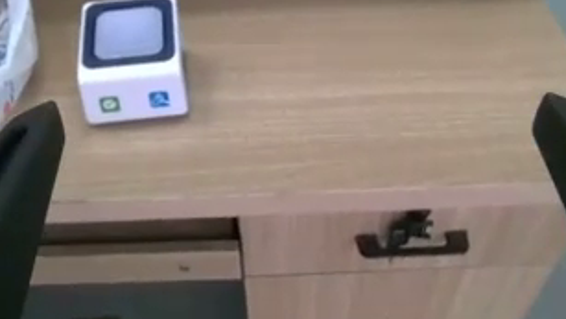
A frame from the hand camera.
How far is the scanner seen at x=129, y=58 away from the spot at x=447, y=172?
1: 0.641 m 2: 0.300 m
2
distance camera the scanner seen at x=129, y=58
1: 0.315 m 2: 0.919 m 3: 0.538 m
3
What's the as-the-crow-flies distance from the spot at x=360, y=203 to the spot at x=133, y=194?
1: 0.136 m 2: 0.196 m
2
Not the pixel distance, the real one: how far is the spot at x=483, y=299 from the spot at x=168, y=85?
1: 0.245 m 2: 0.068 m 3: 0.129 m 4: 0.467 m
4
